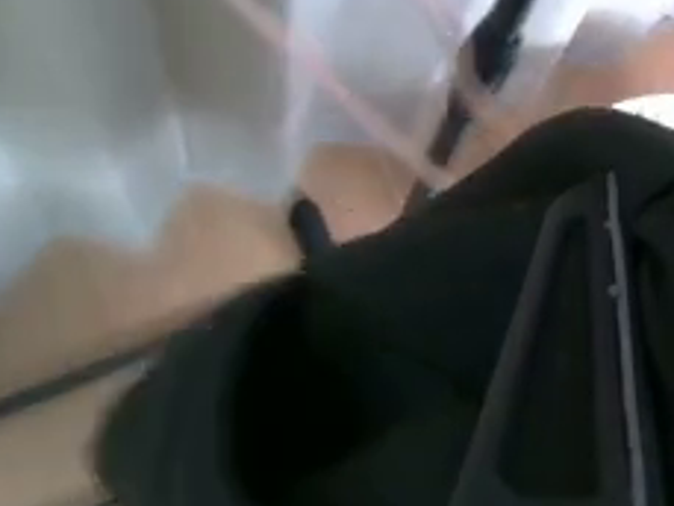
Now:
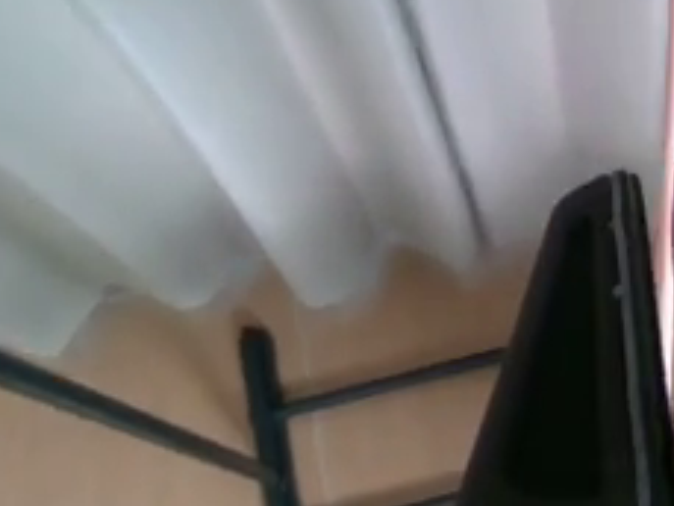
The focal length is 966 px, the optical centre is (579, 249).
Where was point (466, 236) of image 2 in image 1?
out of view
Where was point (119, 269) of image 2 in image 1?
out of view
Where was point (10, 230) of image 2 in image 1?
out of view
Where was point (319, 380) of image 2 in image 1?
out of view
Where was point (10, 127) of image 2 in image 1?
out of view
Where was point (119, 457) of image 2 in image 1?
out of view
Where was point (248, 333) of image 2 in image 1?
out of view
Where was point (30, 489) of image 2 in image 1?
out of view
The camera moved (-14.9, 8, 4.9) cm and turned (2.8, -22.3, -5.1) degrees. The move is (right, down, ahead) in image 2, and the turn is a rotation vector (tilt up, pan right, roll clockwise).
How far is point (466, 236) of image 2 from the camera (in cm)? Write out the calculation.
Match in image 1: out of view, so can't triangulate
Depth by eye ≈ 118.8 cm
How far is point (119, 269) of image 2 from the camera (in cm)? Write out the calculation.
Match in image 1: out of view, so can't triangulate
Depth by eye ≈ 111.2 cm
